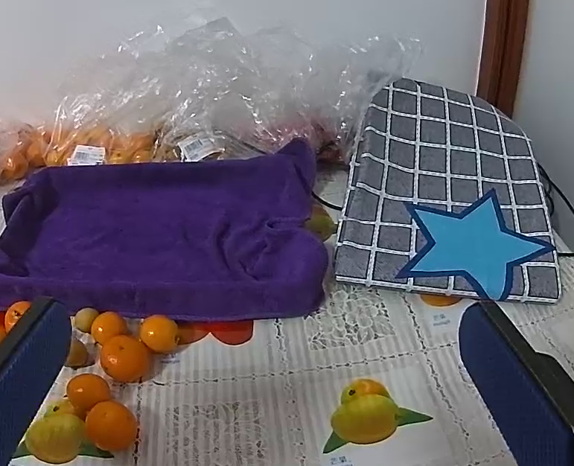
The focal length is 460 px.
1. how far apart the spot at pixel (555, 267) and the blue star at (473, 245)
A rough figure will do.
approximately 4 in
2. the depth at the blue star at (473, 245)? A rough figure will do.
approximately 18 in
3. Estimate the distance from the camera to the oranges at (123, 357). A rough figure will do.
approximately 14 in
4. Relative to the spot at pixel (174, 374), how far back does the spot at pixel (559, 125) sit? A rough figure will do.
approximately 8 in
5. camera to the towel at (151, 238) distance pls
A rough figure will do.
approximately 20 in
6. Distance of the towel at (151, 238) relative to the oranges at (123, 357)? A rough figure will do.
approximately 7 in
